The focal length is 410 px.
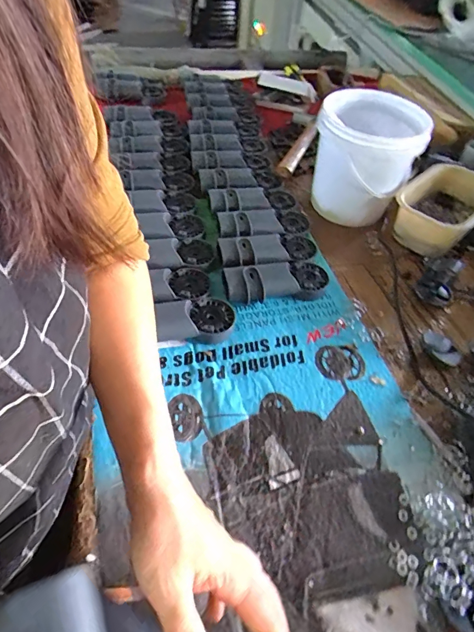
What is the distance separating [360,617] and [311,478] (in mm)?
128

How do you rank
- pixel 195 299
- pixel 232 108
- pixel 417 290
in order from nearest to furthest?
pixel 195 299 → pixel 417 290 → pixel 232 108

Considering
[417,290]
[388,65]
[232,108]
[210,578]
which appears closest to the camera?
[210,578]

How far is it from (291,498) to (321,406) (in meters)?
0.119

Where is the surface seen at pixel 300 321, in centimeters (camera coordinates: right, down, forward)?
(9.4, 0.9, 60.4)

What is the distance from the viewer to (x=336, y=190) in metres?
0.710

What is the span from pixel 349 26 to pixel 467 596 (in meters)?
1.557

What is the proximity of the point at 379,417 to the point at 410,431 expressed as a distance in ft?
0.127

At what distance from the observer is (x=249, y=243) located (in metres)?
0.641

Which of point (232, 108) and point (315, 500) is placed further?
point (232, 108)

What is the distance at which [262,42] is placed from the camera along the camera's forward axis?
2.115 metres

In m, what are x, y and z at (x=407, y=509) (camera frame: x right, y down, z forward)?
(0.184, 0.208, 0.441)

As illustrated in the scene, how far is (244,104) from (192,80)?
143 mm

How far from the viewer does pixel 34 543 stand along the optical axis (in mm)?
361

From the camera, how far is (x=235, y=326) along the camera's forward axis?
0.579 metres

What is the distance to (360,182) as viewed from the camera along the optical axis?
0.664m

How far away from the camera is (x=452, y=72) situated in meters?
1.041

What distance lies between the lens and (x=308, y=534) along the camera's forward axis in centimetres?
41.9

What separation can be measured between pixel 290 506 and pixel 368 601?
10.6 cm

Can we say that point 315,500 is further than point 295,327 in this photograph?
No

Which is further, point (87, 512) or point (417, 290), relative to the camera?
point (417, 290)

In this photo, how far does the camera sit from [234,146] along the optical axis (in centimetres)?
84.6

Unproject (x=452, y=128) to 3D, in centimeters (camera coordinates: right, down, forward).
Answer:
(49.0, -42.7, 93.1)
